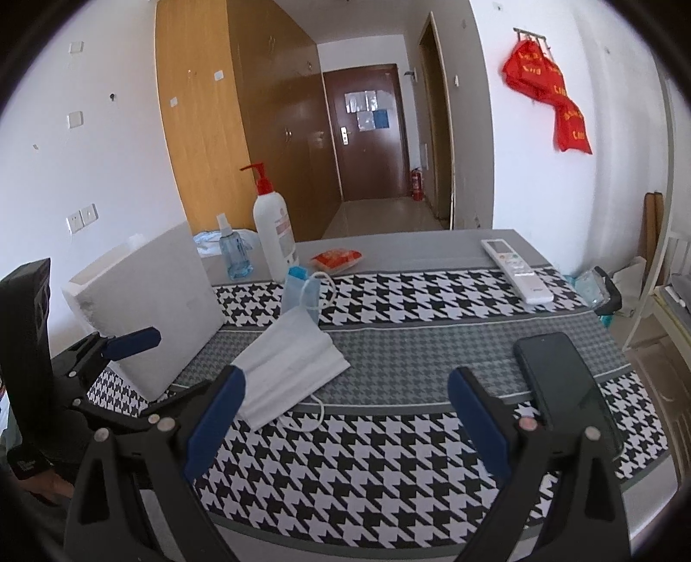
- I want to know how far point (284, 358) is from the camera. Use inches. Digits only.
= 10.4
- I want to know how far the blue spray bottle seen at (233, 250) is from the camera. Use inches. Digits only.
= 17.8
- I want to know how far point (490, 171) is from the camera. Use inches. Digits only.
= 42.8
- I want to know how far the black phone seen at (562, 381) is from the camera. Use inches. Digits only.
= 7.0
- I want to know how far point (492, 331) is from the camera. Use inches. Digits only.
= 10.6
